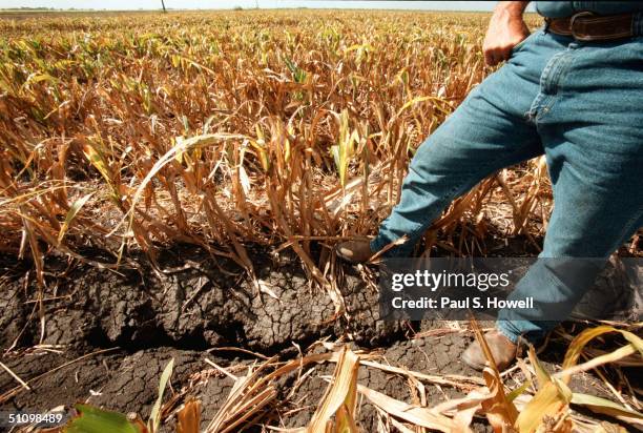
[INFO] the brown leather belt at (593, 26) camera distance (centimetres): 147.7
